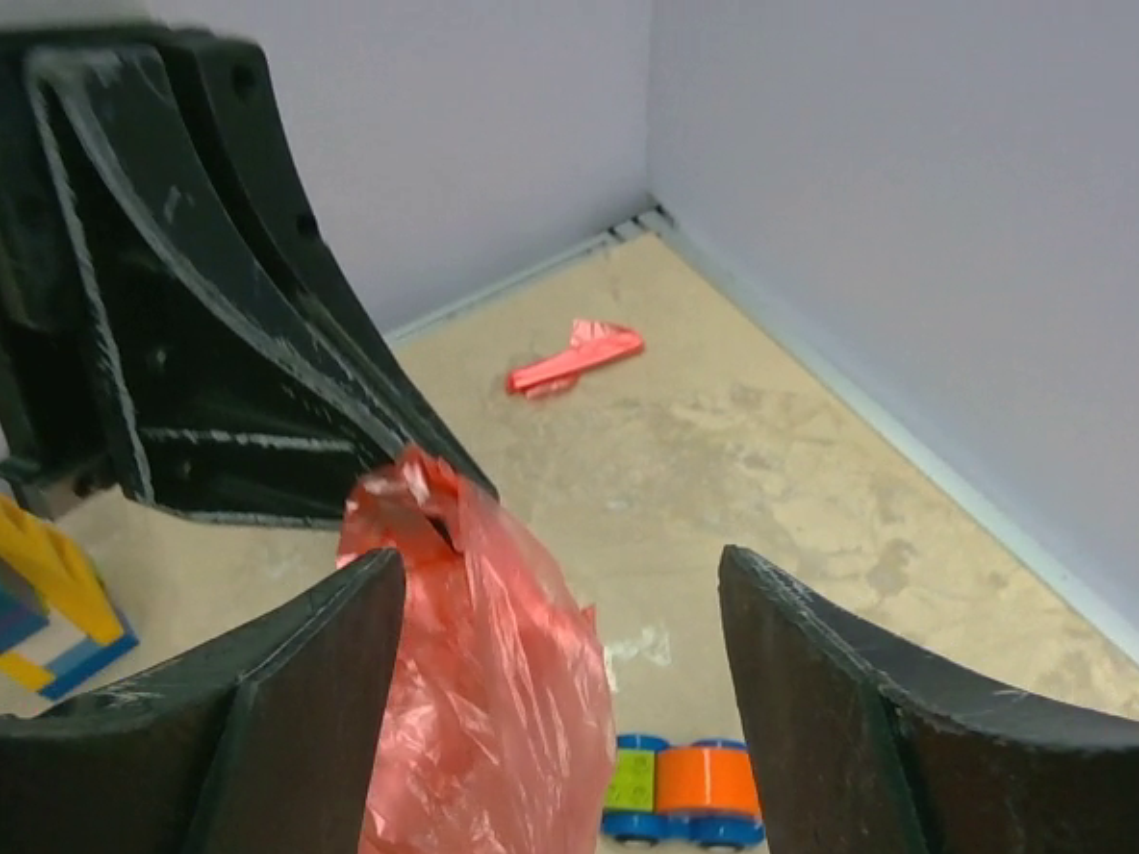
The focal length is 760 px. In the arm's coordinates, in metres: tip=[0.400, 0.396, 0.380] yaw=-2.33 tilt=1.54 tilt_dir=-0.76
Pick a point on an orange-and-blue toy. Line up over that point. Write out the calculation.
Orange-and-blue toy: pixel (689, 793)
Going straight down, the gripper lands at: (575, 689)
Error right in the image ~ 0.049 m
Error up in the image ~ 0.035 m (as if seen from straight overhead; perspective puts the point's pixel below the landing spot)
Image right, in the arm's axes = (cos(yaw), sin(yaw)) = (cos(-2.33), sin(-2.33)) = (-0.688, -0.725)
Image up, in the arm's axes = (-sin(yaw), cos(yaw)) = (0.725, -0.688)
Move = error right * image right + error up * image up = 0.049 * (-0.688, -0.725) + 0.035 * (0.725, -0.688) = (-0.008, -0.060) m
New position = tip + move = (0.400, 0.396) + (-0.008, -0.060) = (0.392, 0.336) m
Distance to move = sqrt((-0.008)**2 + (-0.060)**2) = 0.061 m
Lined up to begin with (within 0.02 m)? 0.061 >= 0.02, so no
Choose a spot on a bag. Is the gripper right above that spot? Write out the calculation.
Bag: pixel (497, 739)
Going straight down, the gripper lands at: (575, 689)
Error right in the image ~ -0.017 m
Error up in the image ~ -0.018 m
Image right, in the arm's axes = (cos(yaw), sin(yaw)) = (cos(-2.33), sin(-2.33)) = (-0.688, -0.725)
Image up, in the arm's axes = (-sin(yaw), cos(yaw)) = (0.725, -0.688)
Move = error right * image right + error up * image up = -0.017 * (-0.688, -0.725) + (-0.018) * (0.725, -0.688) = (-0.001, 0.025) m
New position = tip + move = (0.400, 0.396) + (-0.001, 0.025) = (0.399, 0.421) m
Distance to move = sqrt((-0.001)**2 + 0.025**2) = 0.025 m
Lined up (within 0.02 m)? 0.025 >= 0.02, so no
